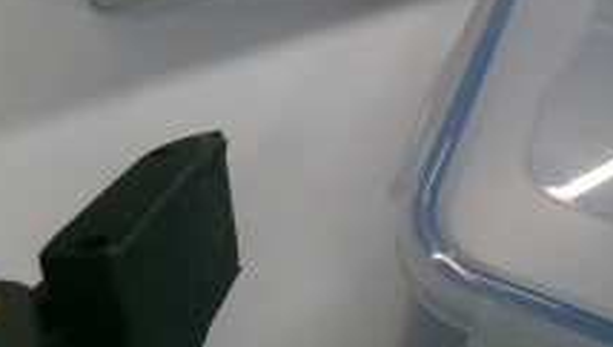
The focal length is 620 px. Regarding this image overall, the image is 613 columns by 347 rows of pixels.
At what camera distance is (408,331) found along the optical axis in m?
0.175

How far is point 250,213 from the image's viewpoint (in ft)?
0.646

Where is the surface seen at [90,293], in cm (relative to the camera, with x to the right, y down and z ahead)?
(-2.4, 1.4, 7.5)

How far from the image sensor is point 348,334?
173mm

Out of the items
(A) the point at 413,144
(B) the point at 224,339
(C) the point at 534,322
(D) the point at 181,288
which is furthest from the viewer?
(A) the point at 413,144

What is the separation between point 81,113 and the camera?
0.715 feet

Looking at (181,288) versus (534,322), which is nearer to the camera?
(181,288)

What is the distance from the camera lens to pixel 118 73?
0.230 m

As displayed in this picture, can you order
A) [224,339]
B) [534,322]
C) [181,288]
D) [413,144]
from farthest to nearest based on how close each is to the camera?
1. [413,144]
2. [224,339]
3. [534,322]
4. [181,288]

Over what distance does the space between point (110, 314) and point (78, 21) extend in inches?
7.61

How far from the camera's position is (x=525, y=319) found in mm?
129

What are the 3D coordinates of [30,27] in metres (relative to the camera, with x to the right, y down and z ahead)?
(-0.097, -0.052, 0.241)

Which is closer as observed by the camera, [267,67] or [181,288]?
[181,288]

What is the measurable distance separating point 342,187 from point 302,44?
0.225 ft

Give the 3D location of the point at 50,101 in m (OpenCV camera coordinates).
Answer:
(-0.082, -0.023, 0.220)

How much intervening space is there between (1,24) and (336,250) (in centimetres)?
14.8

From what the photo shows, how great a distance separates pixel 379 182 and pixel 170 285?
5.05 inches

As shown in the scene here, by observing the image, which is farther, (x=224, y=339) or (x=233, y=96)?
(x=233, y=96)

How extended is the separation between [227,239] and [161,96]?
131mm

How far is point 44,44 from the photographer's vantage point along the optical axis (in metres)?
0.236

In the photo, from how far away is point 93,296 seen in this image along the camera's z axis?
0.075 metres

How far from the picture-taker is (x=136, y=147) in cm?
21.0

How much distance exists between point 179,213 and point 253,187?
0.114 meters
